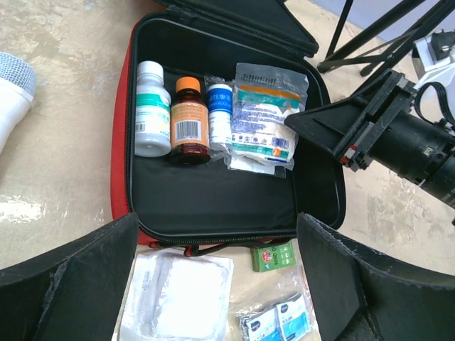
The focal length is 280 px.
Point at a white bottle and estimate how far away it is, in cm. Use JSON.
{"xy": [152, 142], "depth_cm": 27.3}
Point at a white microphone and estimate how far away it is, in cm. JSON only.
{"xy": [18, 76], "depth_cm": 23.4}
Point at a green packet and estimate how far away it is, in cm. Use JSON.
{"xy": [271, 258], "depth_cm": 34.3}
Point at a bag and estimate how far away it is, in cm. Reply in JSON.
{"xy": [190, 207], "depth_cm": 32.0}
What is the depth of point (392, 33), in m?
0.694
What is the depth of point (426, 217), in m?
0.571
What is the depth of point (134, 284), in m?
0.275
